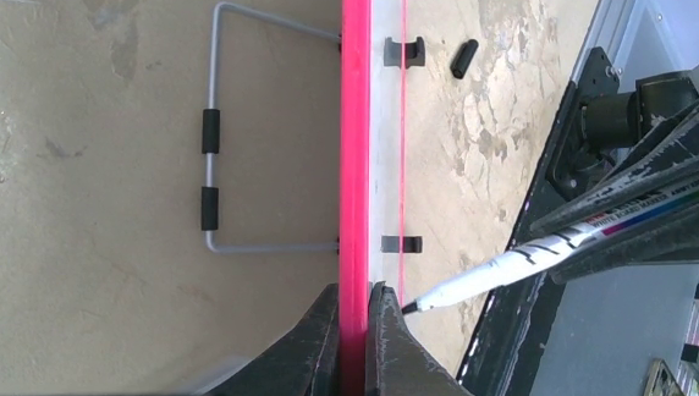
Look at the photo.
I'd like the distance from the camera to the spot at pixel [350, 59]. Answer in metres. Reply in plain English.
Depth: 0.109 m.
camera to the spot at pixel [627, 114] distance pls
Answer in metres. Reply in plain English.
The depth is 0.549 m.
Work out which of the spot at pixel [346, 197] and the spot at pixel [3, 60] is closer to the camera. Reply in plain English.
Going with the spot at pixel [346, 197].
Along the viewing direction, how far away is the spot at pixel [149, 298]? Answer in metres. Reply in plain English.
The spot at pixel [149, 298] sits about 0.307 m away.
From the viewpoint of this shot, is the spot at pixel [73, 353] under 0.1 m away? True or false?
False
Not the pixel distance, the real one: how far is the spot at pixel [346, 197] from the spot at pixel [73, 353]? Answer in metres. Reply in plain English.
Estimated: 0.240 m.
